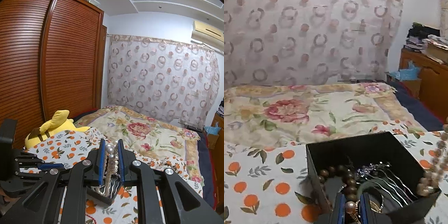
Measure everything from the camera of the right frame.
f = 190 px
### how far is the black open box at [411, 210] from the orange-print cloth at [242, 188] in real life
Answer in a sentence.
The 3D distance between the orange-print cloth at [242, 188] and the black open box at [411, 210] comes to 22.8 centimeters.

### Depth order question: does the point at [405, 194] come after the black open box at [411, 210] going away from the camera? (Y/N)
Y

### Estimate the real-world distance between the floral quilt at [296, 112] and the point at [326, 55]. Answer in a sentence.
The 3D distance between the floral quilt at [296, 112] and the point at [326, 55] comes to 116.4 centimeters.

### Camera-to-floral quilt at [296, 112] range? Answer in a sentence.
The floral quilt at [296, 112] is at a depth of 105.6 centimeters.

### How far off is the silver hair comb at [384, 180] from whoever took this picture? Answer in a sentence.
From the look of it, the silver hair comb at [384, 180] is 24.5 centimeters from the camera.

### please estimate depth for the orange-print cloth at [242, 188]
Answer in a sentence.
The camera is separated from the orange-print cloth at [242, 188] by 24.2 centimeters.

